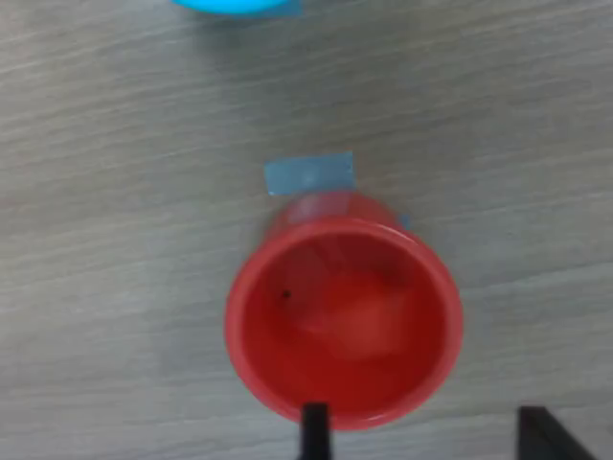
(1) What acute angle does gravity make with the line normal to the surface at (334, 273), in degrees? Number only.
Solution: 10
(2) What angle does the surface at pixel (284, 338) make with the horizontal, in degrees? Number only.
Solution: 83
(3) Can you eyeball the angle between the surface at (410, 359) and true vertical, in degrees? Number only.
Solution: 4
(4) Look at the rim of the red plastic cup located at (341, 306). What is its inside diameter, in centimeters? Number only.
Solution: 8
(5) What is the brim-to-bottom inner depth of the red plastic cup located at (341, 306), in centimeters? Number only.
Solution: 7
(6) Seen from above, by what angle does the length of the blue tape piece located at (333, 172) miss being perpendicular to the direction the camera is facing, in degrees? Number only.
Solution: 6
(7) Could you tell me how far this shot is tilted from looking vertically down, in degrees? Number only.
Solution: 19
